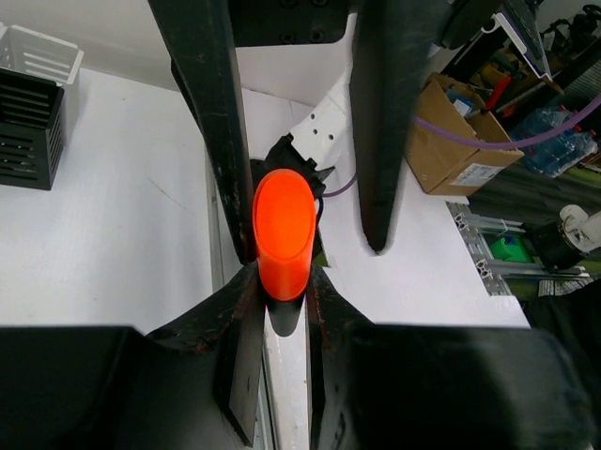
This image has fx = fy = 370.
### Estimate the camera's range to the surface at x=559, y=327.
About 31.0 inches

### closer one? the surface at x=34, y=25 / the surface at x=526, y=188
The surface at x=34, y=25

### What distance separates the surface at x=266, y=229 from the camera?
About 3.6 inches

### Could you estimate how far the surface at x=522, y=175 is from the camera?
About 133.3 inches

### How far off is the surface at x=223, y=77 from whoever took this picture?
About 3.2 inches

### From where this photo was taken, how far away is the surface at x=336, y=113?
About 17.6 inches

